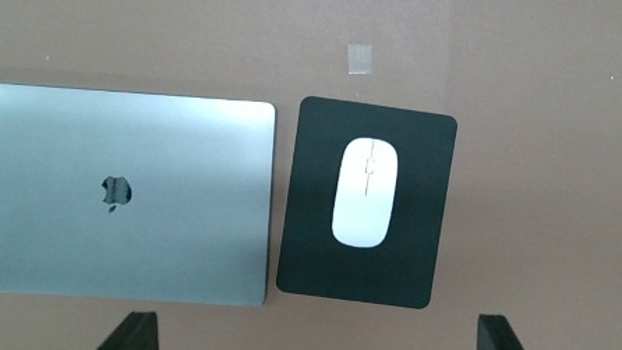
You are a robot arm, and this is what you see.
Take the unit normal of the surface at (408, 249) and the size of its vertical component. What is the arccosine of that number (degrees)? About 0 degrees.
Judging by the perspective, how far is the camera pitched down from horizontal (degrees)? About 80 degrees.
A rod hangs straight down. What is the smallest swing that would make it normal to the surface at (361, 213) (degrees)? About 0 degrees.
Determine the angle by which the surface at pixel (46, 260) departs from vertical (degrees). About 88 degrees.
